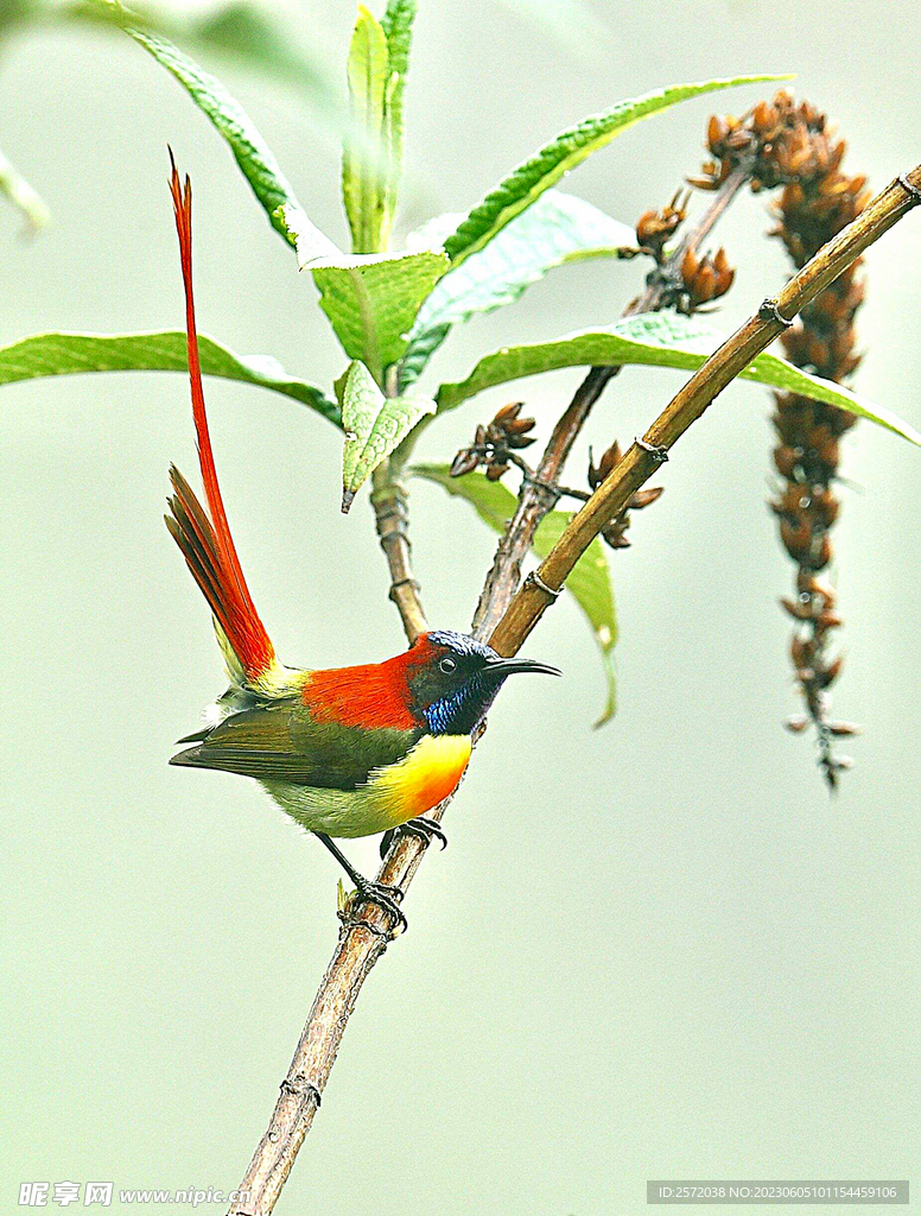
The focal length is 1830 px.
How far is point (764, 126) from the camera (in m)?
0.458
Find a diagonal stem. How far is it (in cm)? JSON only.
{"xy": [578, 418], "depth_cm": 43.0}
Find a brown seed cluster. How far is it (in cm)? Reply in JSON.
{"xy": [813, 347], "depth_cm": 48.5}
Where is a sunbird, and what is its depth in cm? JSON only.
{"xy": [322, 715], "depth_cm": 38.9}
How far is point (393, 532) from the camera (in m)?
0.437
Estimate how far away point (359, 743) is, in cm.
38.7
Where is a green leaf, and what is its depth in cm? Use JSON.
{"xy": [569, 160], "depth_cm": 41.5}
